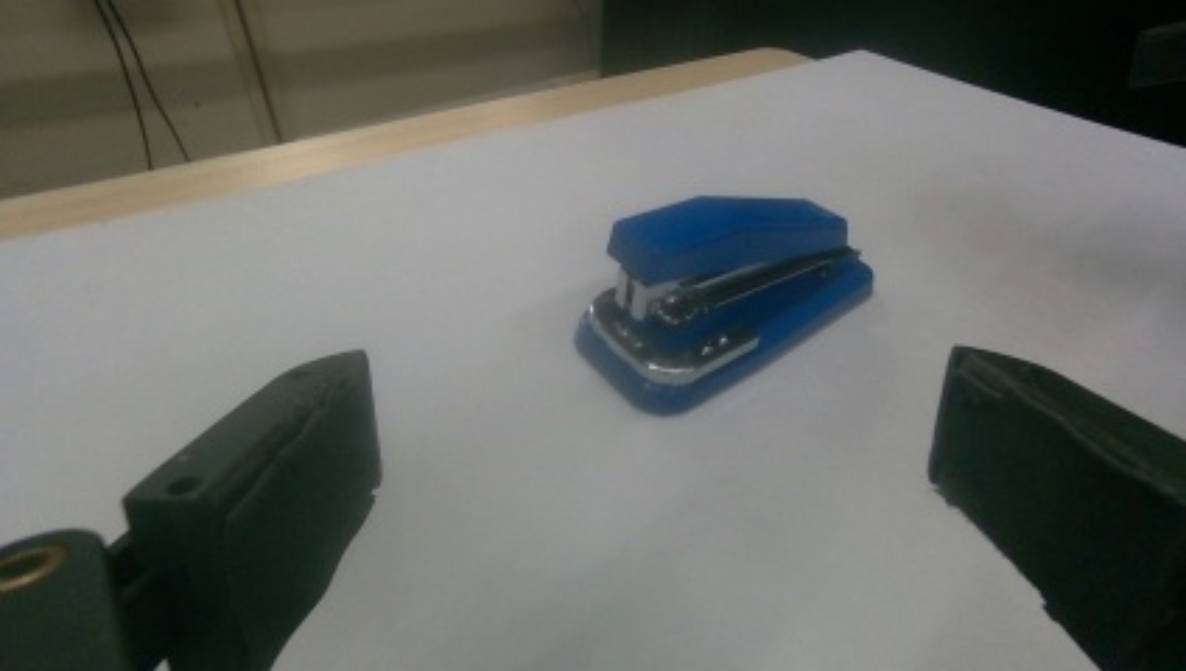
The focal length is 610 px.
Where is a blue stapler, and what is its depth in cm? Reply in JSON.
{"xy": [742, 272], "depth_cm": 23.0}
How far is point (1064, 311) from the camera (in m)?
0.269
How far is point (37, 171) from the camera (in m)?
1.077
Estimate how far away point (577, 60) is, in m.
1.703
